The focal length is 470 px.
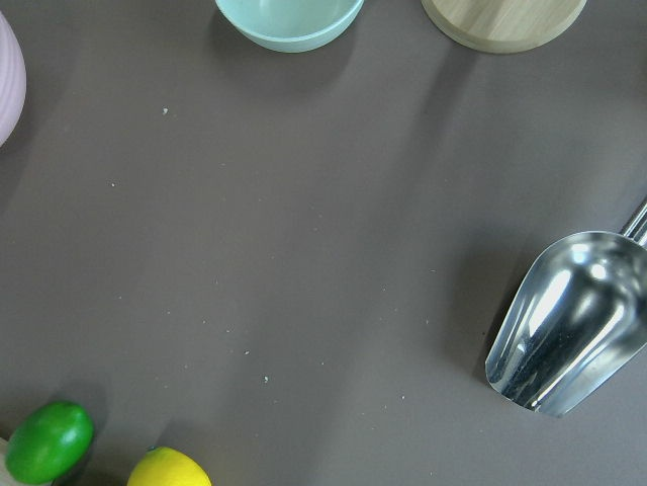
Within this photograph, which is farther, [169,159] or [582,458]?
[169,159]

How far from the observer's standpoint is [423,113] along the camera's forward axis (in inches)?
15.95

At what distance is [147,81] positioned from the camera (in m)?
0.434

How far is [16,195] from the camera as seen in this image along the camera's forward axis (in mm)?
432

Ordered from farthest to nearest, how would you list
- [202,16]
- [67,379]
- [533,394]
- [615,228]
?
[202,16] > [67,379] > [615,228] > [533,394]

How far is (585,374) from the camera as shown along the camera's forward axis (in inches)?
13.48

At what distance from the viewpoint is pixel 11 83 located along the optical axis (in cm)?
37.8

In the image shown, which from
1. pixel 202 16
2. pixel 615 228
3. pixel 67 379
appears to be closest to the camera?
pixel 615 228

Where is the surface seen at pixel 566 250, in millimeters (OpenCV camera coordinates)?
(177, 7, 343)

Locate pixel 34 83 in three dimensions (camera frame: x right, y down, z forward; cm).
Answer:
(-27.7, -15.1, 44.5)

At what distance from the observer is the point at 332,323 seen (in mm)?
390

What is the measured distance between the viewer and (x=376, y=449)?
0.375m

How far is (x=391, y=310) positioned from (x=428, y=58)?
0.729 ft

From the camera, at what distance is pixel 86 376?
0.405 metres

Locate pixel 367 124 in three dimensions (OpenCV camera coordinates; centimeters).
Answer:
(3.7, -10.3, 40.9)

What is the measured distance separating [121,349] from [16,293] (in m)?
0.113

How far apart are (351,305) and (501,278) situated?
0.410 ft

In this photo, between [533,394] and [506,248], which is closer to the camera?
[533,394]

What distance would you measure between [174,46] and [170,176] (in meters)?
0.125

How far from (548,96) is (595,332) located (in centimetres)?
19.7

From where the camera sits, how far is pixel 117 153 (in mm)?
428

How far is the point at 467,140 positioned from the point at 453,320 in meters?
0.153

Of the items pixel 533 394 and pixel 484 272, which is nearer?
pixel 533 394
